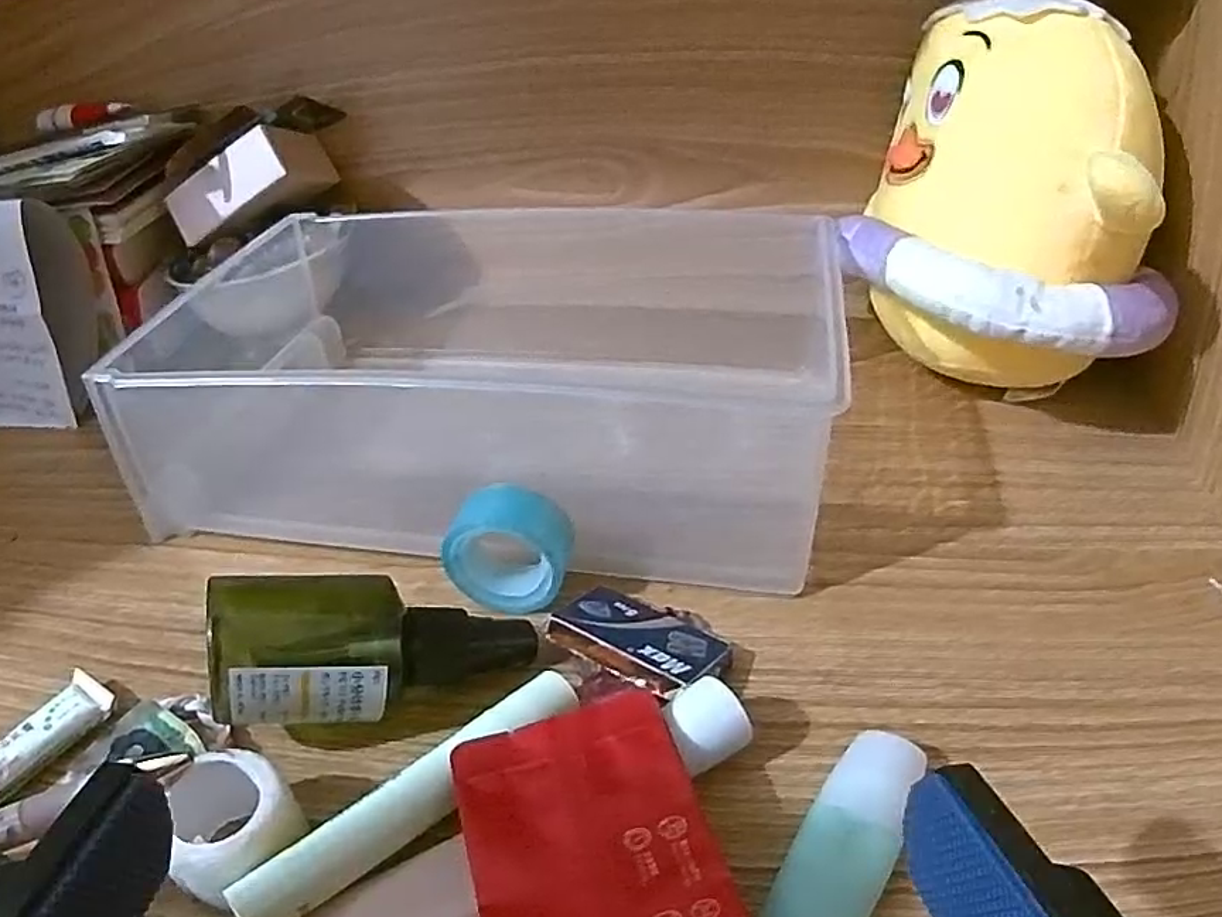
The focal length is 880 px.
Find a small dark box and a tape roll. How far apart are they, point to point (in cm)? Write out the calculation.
Small dark box: pixel (641, 654), depth ≈ 23.7 cm
Tape roll: pixel (504, 546), depth ≈ 26.8 cm
Gap in the image plane ≈ 4.8 cm
Depth gap = 26.8 - 23.7 = 3.1 cm
Distance = √(gap in the image plane² + depth gap²) = √(4.8² + 3.1²) = 5.7 cm
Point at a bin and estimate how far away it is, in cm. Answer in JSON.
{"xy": [492, 470], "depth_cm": 26.6}
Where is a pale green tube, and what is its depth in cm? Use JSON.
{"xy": [396, 807], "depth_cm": 20.3}
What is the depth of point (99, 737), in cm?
24.6
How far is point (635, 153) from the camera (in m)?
0.437
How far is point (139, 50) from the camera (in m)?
0.433
